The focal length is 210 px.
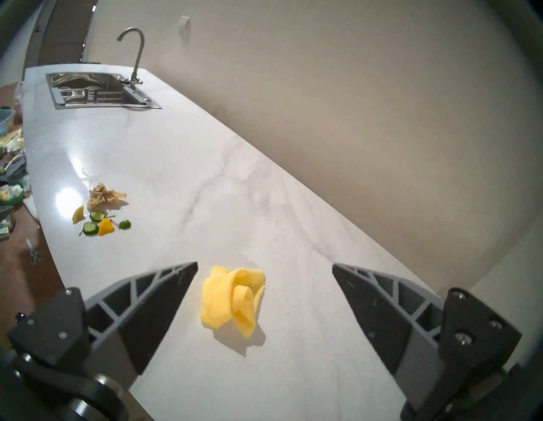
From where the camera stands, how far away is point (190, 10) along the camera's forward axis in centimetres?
104.2

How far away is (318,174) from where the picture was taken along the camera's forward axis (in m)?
1.015

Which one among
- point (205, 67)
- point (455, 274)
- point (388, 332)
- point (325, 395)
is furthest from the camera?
point (205, 67)

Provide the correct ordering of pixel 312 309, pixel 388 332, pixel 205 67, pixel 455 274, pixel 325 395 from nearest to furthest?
pixel 388 332 → pixel 325 395 → pixel 312 309 → pixel 455 274 → pixel 205 67

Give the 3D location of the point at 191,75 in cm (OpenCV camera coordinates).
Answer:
(-48.5, -83.6, 119.9)

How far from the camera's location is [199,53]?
3.669 feet

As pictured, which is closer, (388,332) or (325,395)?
(388,332)

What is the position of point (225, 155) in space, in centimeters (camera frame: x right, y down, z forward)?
(-16.4, -20.3, 78.6)

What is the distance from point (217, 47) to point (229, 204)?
3.368ft

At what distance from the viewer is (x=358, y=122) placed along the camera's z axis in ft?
2.799

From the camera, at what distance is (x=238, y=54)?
39.67 inches

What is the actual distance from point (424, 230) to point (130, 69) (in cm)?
190.9

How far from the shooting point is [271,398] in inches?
10.49

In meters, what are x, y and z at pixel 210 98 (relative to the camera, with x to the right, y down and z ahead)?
(-0.345, -0.654, 1.184)

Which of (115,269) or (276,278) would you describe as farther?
(276,278)

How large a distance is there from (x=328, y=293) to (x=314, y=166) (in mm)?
678

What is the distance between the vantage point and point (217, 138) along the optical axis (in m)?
0.882

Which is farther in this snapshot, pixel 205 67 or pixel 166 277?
pixel 205 67

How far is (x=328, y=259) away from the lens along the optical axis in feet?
1.928

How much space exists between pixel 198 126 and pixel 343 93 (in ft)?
2.135

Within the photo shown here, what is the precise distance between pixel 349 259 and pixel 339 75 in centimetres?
75.8

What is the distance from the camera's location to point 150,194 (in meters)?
0.467

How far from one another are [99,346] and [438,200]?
1.072 metres
